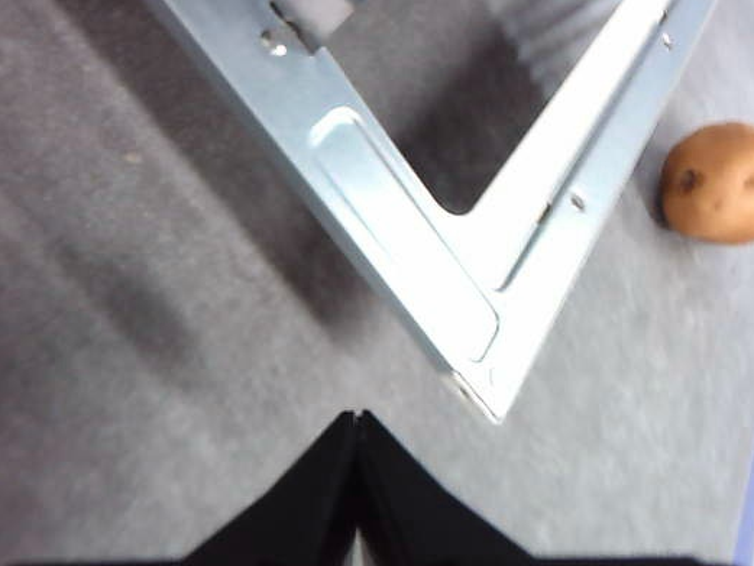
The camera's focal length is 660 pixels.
Distance of the potato from the gripper fingertips?
a. 46.3cm b. 17.4cm c. 10.7cm d. 28.4cm
d
